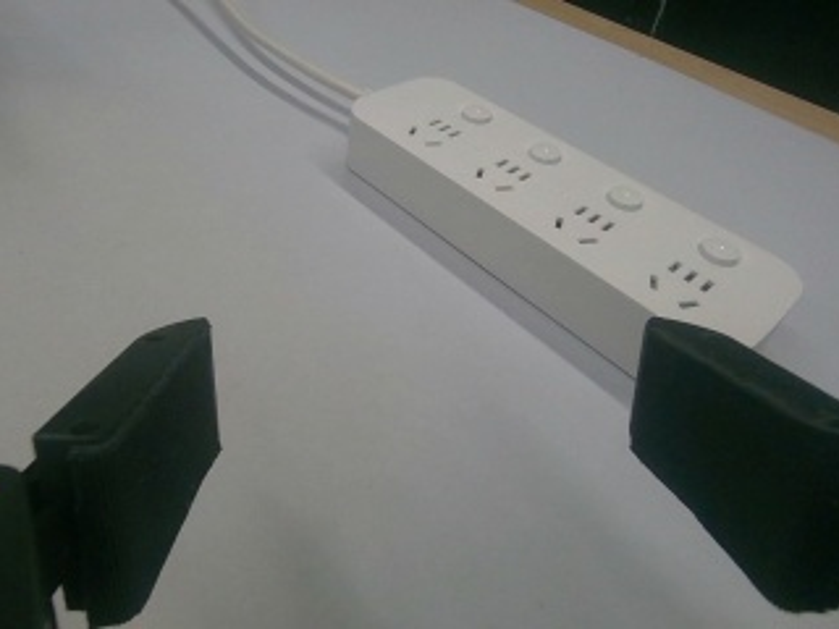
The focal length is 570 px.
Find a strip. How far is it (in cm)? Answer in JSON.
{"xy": [572, 224], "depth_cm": 22.2}
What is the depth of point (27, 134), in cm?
29.5
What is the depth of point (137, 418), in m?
0.069
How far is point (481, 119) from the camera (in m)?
0.271
